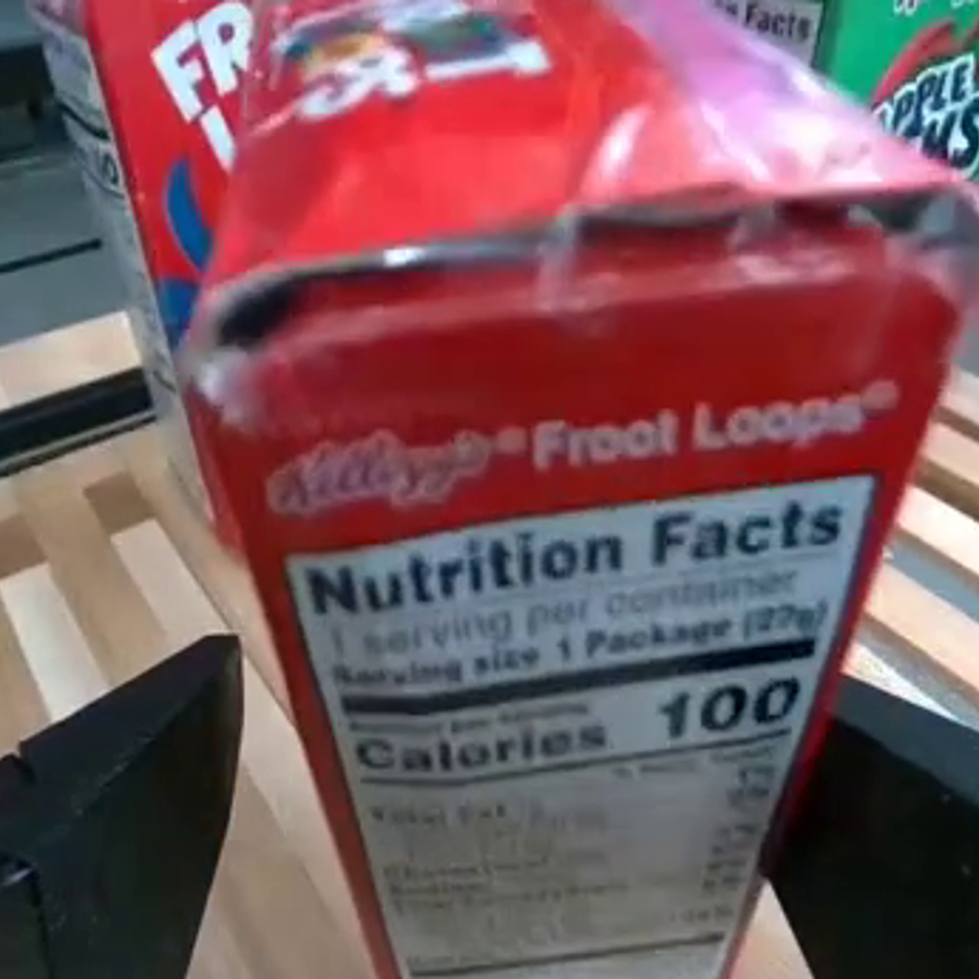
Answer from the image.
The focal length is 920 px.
<question>How far off is the red box at (x=568, y=540) from the hand's fingertips?</question>
<answer>5.7 cm in a straight line.</answer>
